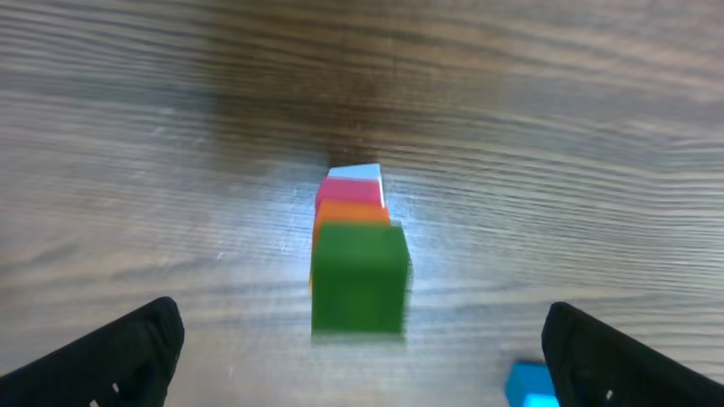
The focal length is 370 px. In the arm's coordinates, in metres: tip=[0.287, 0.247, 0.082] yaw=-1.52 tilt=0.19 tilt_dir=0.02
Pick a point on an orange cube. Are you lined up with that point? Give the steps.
Orange cube: pixel (352, 211)
Spot straight below the gripper: (361, 321)
Error right in the image ≈ -0.004 m
Error up in the image ≈ 0.019 m
Image right, in the arm's axes = (cos(yaw), sin(yaw)) = (cos(-1.52), sin(-1.52)) = (0.051, -0.999)
Image up, in the arm's axes = (-sin(yaw), cos(yaw)) = (0.999, 0.051)
Move = error right × image right + error up × image up = -0.004 × (0.051, -0.999) + 0.019 × (0.999, 0.051) = (0.019, 0.005) m
Goal = tip + move = (0.287, 0.247) + (0.019, 0.005) = (0.306, 0.252) m
Distance to move = √(0.019² + 0.005²) = 0.01965 m
Lined up (within 0.02 m)? 0.01965 < 0.02, so yes
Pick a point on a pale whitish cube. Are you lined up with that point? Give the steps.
Pale whitish cube: pixel (356, 173)
Spot straight below the gripper: (361, 321)
Error right in the image ≈ -0.003 m
Error up in the image ≈ 0.021 m
Image right, in the arm's axes = (cos(yaw), sin(yaw)) = (cos(-1.52), sin(-1.52)) = (0.051, -0.999)
Image up, in the arm's axes = (-sin(yaw), cos(yaw)) = (0.999, 0.051)
Move = error right × image right + error up × image up = -0.003 × (0.051, -0.999) + 0.021 × (0.999, 0.051) = (0.021, 0.004) m
Goal = tip + move = (0.287, 0.247) + (0.021, 0.004) = (0.308, 0.251) m
Distance to move = √(0.021² + 0.004²) = 0.021 m
Lined up (within 0.02 m)? 0.021 ≥ 0.02, so no
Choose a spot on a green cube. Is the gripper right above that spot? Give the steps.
Green cube: pixel (359, 280)
Spot straight below the gripper: (361, 321)
Error right in the image ≈ -0.001 m
Error up in the image ≈ 0.014 m
Image right, in the arm's axes = (cos(yaw), sin(yaw)) = (cos(-1.52), sin(-1.52)) = (0.051, -0.999)
Image up, in the arm's axes = (-sin(yaw), cos(yaw)) = (0.999, 0.051)
Move = error right × image right + error up × image up = -0.001 × (0.051, -0.999) + 0.014 × (0.999, 0.051) = (0.014, 0.002) m
Goal = tip + move = (0.287, 0.247) + (0.014, 0.002) = (0.301, 0.249) m
Distance to move = √(0.014² + 0.002²) = 0.014 m
Lined up (within 0.02 m)? 0.014 < 0.02, so yes
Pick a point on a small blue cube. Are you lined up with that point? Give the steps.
Small blue cube: pixel (528, 383)
Spot straight below the gripper: (361, 321)
Error right in the image ≈ 0.101 m
Error up in the image ≈ -0.105 m
Image right, in the arm's axes = (cos(yaw), sin(yaw)) = (cos(-1.52), sin(-1.52)) = (0.051, -0.999)
Image up, in the arm's axes = (-sin(yaw), cos(yaw)) = (0.999, 0.051)
Move = error right × image right + error up × image up = 0.101 × (0.051, -0.999) + (-0.105) × (0.999, 0.051) = (-0.100, -0.106) m
Goal = tip + move = (0.287, 0.247) + (-0.100, -0.106) = (0.187, 0.141) m
Distance to move = √((-0.100)² + (-0.106)²) = 0.146 m
Lined up (within 0.02 m)? 0.146 ≥ 0.02, so no
